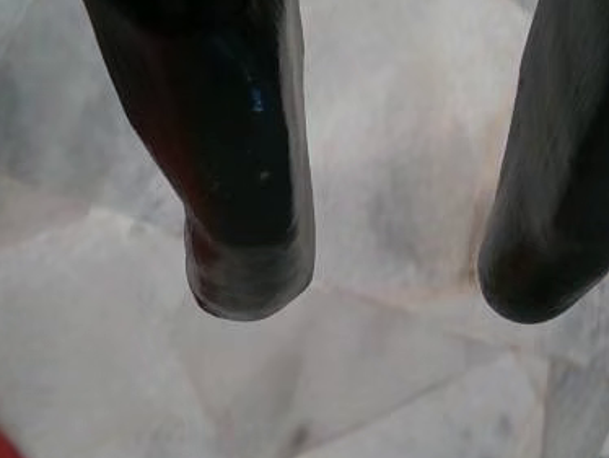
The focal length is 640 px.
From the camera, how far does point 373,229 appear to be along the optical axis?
60.1 centimetres

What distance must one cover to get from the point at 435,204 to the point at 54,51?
352 millimetres

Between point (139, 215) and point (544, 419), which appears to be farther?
point (544, 419)

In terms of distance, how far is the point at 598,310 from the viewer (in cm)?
69.9

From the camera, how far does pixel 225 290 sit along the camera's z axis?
0.087 metres

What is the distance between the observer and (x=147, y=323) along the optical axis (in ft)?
1.794

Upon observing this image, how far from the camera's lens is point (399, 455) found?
62.6 centimetres

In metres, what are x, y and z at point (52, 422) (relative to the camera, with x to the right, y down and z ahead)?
(-0.207, 0.160, 0.525)

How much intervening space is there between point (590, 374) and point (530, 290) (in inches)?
27.38

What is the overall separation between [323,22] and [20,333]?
0.361 meters

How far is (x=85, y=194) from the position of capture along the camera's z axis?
0.527 metres

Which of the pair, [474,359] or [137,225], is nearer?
[137,225]

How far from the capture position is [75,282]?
1.731 ft

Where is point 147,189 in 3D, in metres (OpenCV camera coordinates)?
(-0.128, -0.031, 0.541)

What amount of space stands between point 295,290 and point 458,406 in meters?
0.600

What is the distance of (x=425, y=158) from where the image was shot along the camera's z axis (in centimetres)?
61.3

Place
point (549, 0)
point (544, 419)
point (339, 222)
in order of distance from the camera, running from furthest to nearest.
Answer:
point (544, 419) → point (339, 222) → point (549, 0)

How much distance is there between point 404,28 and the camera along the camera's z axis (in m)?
0.598

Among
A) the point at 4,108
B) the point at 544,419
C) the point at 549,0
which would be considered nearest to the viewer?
the point at 549,0

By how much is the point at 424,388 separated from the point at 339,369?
97mm

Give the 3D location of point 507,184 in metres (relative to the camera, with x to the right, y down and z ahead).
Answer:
(0.029, -0.006, 0.091)

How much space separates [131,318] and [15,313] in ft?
0.288

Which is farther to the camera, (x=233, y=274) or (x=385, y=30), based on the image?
(x=385, y=30)
